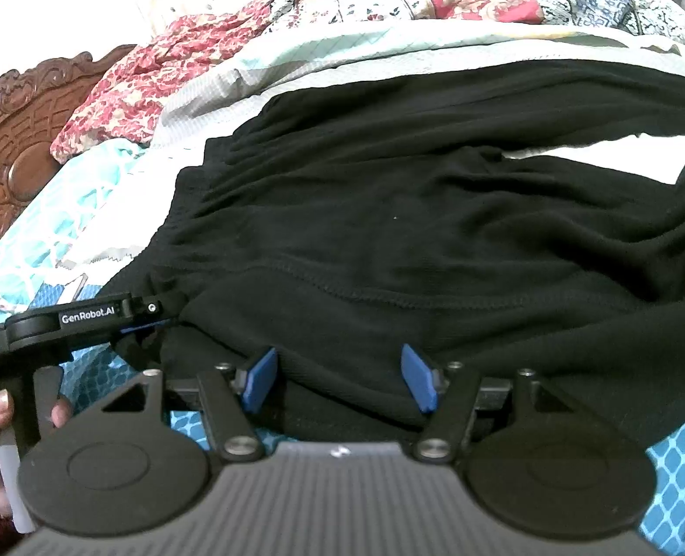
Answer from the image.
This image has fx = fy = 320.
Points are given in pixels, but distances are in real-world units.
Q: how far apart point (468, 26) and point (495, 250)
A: Approximately 0.466 meters.
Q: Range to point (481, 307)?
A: Around 0.126 meters.
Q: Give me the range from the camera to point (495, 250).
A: Close to 0.144 meters.
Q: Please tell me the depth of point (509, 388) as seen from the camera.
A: Estimated at 0.080 meters.
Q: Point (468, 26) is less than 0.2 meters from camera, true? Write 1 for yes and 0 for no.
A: 0
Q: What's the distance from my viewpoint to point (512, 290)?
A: Approximately 0.127 meters.
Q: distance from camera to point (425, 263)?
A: Around 0.146 meters.
